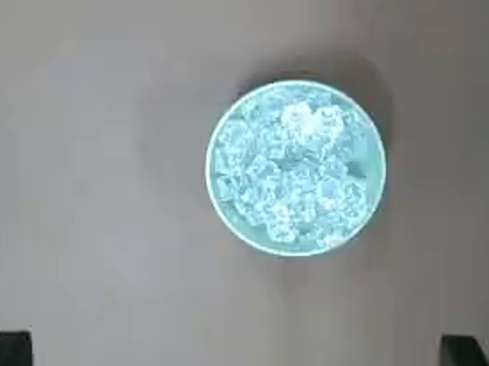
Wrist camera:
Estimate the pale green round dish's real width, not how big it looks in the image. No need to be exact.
13 cm

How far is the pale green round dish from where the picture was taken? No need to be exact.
53 cm

